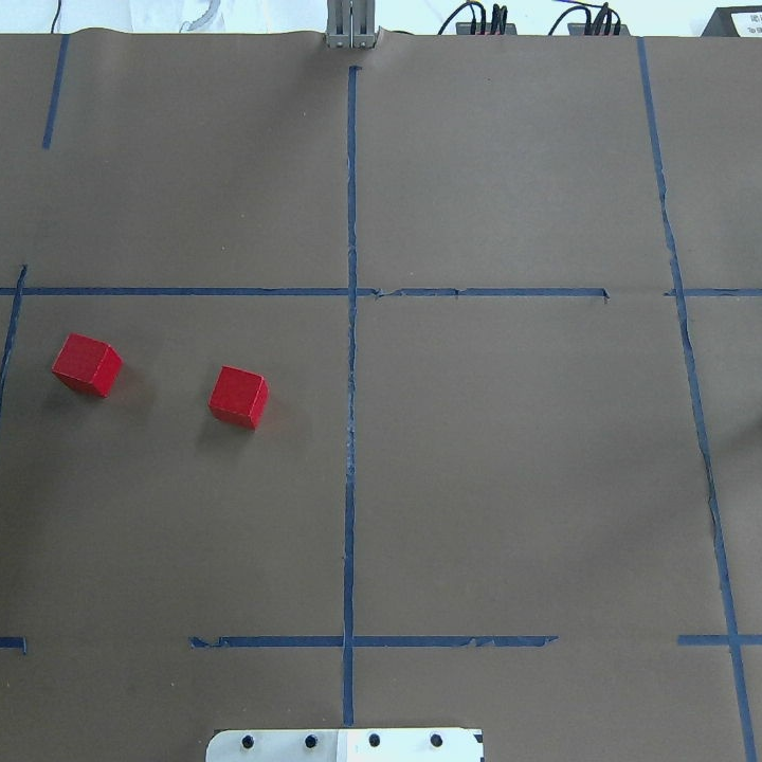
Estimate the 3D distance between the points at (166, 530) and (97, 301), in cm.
29.5
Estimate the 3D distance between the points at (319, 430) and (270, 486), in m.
0.08
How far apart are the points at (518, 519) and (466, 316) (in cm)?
24.7
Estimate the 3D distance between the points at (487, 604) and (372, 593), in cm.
12.1
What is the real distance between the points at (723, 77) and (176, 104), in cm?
74.8
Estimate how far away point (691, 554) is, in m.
0.79
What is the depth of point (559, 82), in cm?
101.5
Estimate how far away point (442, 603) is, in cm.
76.7
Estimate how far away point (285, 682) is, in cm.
73.9
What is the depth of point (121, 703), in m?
0.73
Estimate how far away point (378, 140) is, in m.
0.98
